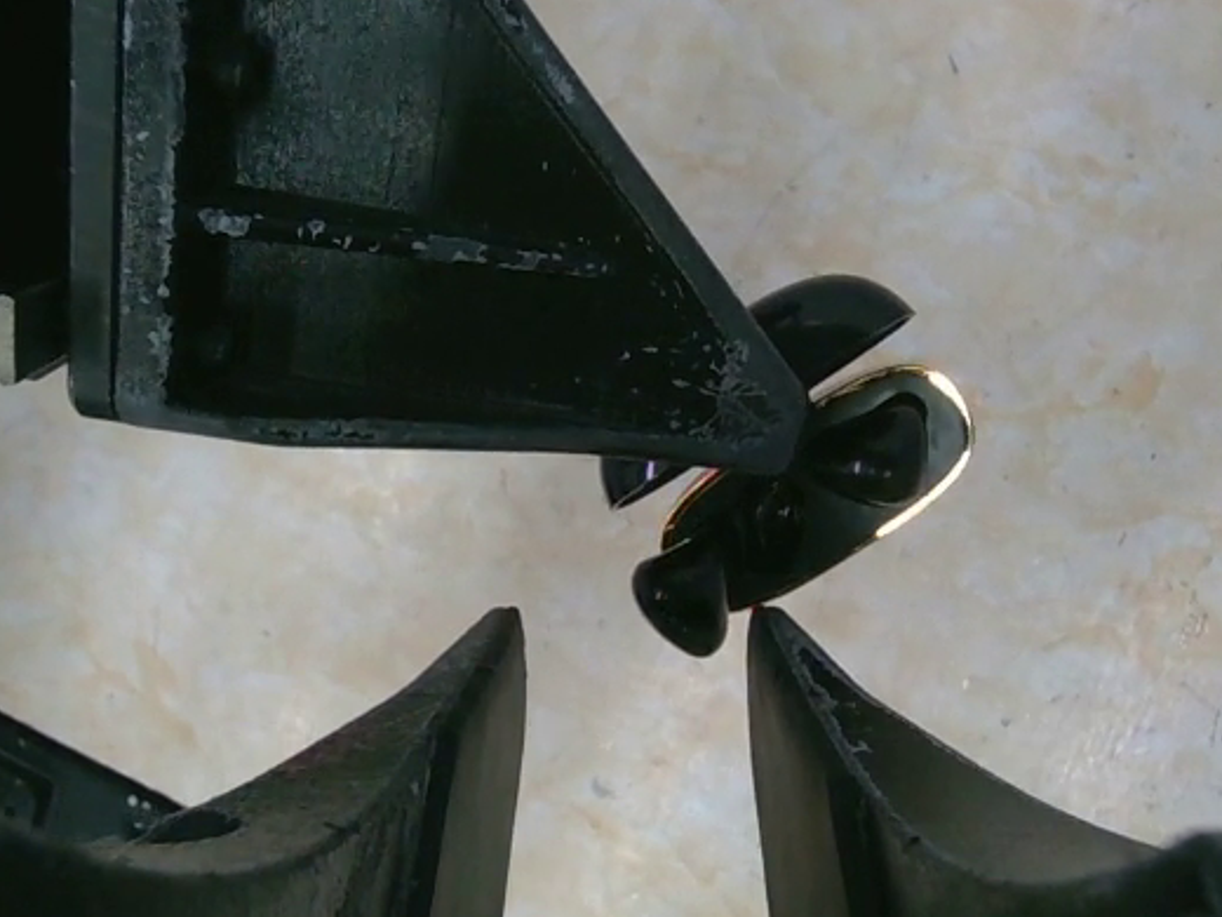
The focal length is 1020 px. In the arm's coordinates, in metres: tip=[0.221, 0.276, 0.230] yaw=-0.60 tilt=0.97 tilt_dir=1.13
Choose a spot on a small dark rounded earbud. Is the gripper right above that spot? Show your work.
Small dark rounded earbud: pixel (680, 577)
Where the gripper would land: (643, 627)
Gap right in the picture ≈ 0.006 m
Gap up in the picture ≈ 0.008 m
Picture right, in the arm's axes = (cos(yaw), sin(yaw)) = (cos(-0.60), sin(-0.60)) = (0.825, -0.565)
Picture up, in the arm's axes = (-sin(yaw), cos(yaw)) = (0.565, 0.825)
Move = gap right × picture right + gap up × picture up = 0.006 × (0.825, -0.565) + 0.008 × (0.565, 0.825) = (0.009, 0.003) m
Goal = tip + move = (0.221, 0.276) + (0.009, 0.003) = (0.230, 0.279) m
Length of the move = √(0.009² + 0.003²) = 0.009 m
Lined up (within 0.02 m)? 0.009 < 0.02, so yes
